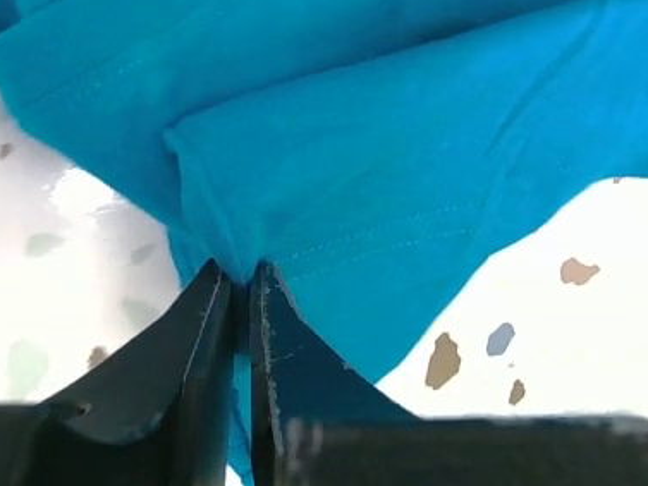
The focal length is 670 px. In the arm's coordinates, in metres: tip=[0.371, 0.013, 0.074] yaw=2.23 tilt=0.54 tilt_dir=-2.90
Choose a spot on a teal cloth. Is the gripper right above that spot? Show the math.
Teal cloth: pixel (346, 2)
Where the gripper would land: (208, 188)
Error right in the picture: about 0.045 m
Error up in the picture: about 0.050 m
Picture right, in the arm's axes = (cos(yaw), sin(yaw)) = (cos(2.23), sin(2.23)) = (-0.612, 0.790)
Picture up, in the arm's axes = (-sin(yaw), cos(yaw)) = (-0.790, -0.612)
Move = error right * picture right + error up * picture up = 0.045 * (-0.612, 0.790) + 0.050 * (-0.790, -0.612) = (-0.067, 0.005) m
Goal = tip + move = (0.371, 0.013) + (-0.067, 0.005) = (0.304, 0.018) m
Distance to move = sqrt((-0.067)^2 + 0.005^2) = 0.067 m
Lined up (within 0.02 m)? 0.067 >= 0.02, so no
